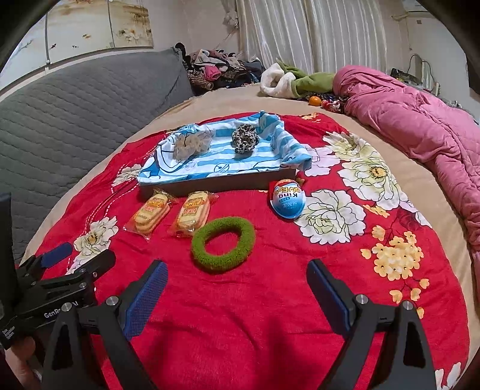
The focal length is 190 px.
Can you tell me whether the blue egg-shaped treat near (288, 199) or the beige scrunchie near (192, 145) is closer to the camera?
The blue egg-shaped treat
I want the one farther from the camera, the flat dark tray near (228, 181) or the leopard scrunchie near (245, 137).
The leopard scrunchie
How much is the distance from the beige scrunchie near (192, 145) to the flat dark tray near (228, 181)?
18.3 cm
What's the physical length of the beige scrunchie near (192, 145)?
9.5 cm
